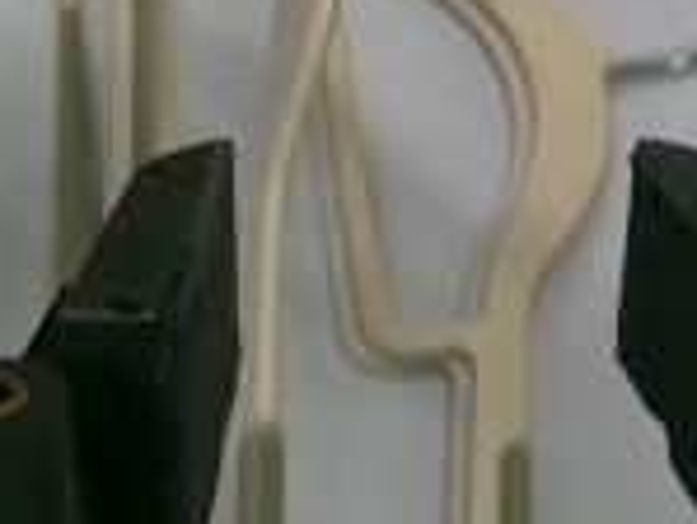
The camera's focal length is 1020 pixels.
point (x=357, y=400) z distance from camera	220 mm
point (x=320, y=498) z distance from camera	208 mm
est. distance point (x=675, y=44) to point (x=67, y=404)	240 mm
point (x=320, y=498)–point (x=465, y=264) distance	64 mm
